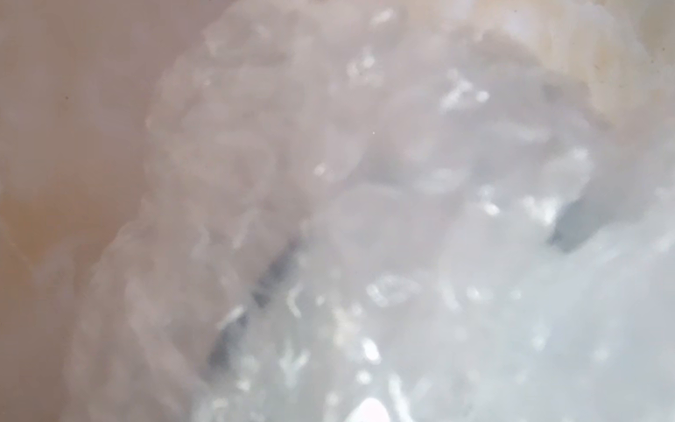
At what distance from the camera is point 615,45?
0.250m

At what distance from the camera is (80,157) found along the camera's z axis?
0.338ft

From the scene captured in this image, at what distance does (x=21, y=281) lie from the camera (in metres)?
0.095

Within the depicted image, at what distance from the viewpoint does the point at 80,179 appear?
103mm

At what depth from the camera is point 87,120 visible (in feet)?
0.342

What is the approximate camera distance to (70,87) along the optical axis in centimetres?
10.2

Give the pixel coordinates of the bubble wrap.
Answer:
(502, 377)

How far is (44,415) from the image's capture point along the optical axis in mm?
98

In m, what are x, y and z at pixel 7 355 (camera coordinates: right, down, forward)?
(-0.058, 0.024, 0.093)

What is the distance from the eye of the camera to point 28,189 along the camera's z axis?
0.096 m
